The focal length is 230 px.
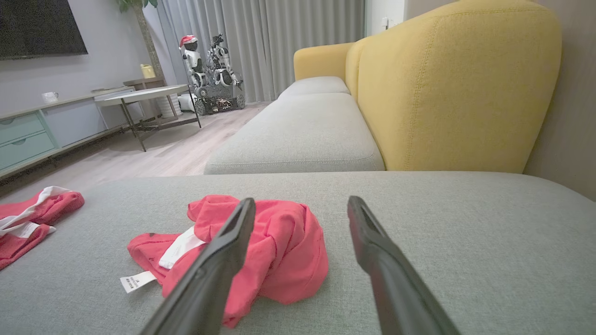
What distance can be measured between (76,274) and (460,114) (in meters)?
0.720

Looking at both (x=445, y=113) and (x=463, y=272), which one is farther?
(x=445, y=113)

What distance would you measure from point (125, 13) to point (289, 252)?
13.076ft

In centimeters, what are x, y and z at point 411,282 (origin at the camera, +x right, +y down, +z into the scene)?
(3.2, 2.7, 6.5)

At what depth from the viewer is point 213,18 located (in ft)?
10.784

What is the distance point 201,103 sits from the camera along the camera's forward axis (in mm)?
3214

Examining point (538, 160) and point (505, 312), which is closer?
point (505, 312)

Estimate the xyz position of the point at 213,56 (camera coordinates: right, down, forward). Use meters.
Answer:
(-1.188, -1.820, 3.182)

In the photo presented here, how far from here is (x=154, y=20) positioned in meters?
3.250

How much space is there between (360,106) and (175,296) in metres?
1.326

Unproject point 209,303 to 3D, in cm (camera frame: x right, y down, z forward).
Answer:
(-2.5, 3.3, 6.5)

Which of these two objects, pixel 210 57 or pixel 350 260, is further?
pixel 210 57

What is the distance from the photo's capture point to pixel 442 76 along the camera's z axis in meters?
0.458

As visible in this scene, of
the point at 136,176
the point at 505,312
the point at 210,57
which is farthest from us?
the point at 210,57

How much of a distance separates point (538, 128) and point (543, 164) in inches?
3.15

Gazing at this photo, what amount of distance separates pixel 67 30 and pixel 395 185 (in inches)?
127.02

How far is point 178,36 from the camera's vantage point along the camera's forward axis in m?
3.455

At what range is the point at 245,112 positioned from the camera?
9.979 feet

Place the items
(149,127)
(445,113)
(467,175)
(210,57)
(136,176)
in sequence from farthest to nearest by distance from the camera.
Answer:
(210,57) → (149,127) → (136,176) → (445,113) → (467,175)

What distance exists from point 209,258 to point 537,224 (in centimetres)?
40.7

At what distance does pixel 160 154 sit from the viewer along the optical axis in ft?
6.119

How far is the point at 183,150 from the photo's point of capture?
191.8cm

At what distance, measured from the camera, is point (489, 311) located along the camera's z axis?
202 millimetres
